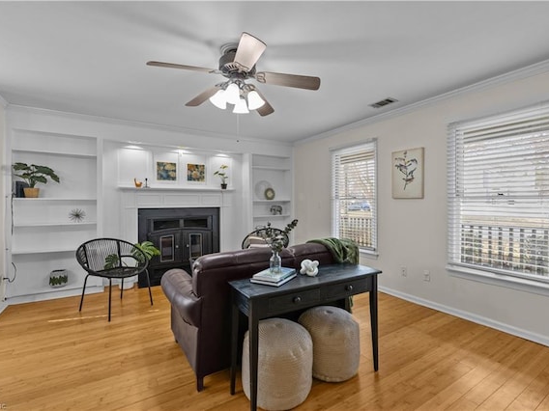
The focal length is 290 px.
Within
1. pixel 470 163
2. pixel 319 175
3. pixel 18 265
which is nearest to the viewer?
pixel 470 163

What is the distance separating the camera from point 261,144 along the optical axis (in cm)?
561

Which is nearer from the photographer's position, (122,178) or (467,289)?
(467,289)

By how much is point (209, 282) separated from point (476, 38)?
268 cm

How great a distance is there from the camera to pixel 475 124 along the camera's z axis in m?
3.02

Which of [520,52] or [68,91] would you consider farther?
[68,91]

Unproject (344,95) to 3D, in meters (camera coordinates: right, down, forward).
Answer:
(0.81, -1.28, 3.28)

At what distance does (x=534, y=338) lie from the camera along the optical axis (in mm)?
2567

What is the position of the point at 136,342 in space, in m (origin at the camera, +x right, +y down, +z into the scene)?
(-1.28, 1.28, 2.70)

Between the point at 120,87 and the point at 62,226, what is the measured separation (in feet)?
7.72

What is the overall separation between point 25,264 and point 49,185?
1115 millimetres

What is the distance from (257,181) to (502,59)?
14.0 feet

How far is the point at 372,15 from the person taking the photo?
188cm

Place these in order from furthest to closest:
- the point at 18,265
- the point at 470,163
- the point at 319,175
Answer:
the point at 319,175
the point at 18,265
the point at 470,163

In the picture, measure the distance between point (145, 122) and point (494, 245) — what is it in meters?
4.82

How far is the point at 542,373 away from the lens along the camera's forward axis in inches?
83.1

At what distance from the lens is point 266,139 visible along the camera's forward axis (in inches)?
219

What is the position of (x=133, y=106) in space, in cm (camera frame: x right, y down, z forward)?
(-179, -127, 370)

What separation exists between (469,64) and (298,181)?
364 cm

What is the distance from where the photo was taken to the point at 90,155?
418 centimetres

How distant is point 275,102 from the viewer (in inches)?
140

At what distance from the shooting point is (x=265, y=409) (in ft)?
5.82

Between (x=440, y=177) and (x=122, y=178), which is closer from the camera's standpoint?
(x=440, y=177)
